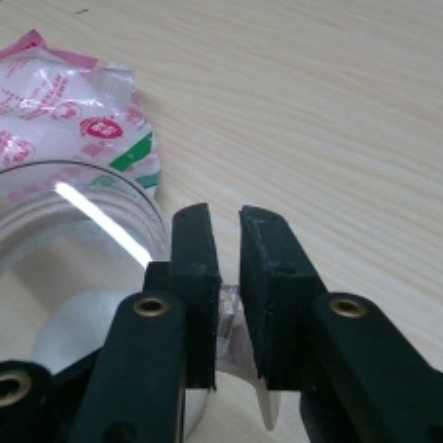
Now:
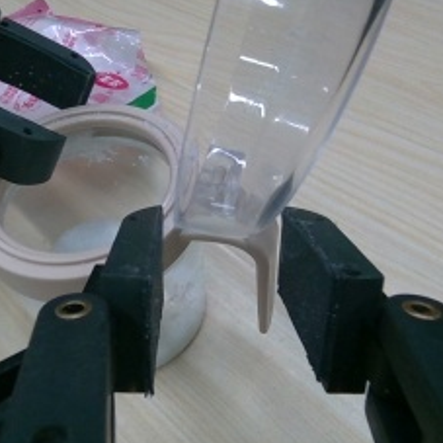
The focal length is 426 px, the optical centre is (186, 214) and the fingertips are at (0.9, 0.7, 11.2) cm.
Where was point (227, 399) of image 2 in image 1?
out of view
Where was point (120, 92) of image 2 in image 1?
[113, 142]
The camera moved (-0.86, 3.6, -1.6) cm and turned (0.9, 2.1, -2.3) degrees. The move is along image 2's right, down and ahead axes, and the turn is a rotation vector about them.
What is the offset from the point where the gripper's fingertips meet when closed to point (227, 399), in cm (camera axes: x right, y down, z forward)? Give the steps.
Same point in image 1: out of view, so can't triangulate
Estimated depth ≈ 18.4 cm
Right of the camera = (x - centre x) · depth / focal length = (227 - 186) · 18.4 / 426 = 1.8 cm
Down from the camera = (y - centre y) · depth / focal length = (399 - 214) · 18.4 / 426 = 8.0 cm
Offset = (right, down, depth) - fingertips = (1.8, 8.0, 18.4) - (0.9, 0.7, 11.2) = (0.9, 7.3, 7.2) cm
Between the fingers? no
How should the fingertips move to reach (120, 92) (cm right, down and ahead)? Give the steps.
Same point in image 1: (113, 142)
Lens distortion: small
Corrected for the turn = (113, 142) rotated by (-0.9, -2.1, 2.3) degrees = (100, 145)
Disparity in y = 145 - 92 = 53 px
Pixels from centre = 145 - 214 = -69 px
Depth = (focal length · move down - pixels from centre · move ahead) / disparity = (426 · 3.6 - (-69) · (-1.6)) / 53 = (1533.6 - 110.4) / 53 = 1423.2 / 53 = 26.9 cm
Right of the camera = (x - centre x) · depth / focal length = (120 - 186) · 26.9 / 426 = -4.2 cm
Down from the camera = (y - centre y) · depth / focal length = (92 - 214) · 26.9 / 426 = -7.7 cm
Offset = (right, down, depth) - fingertips = (-4.2, -7.7, 26.9) - (0.9, 0.7, 11.2) = (-5.1, -8.4, 15.7) cm
Between the fingers? no
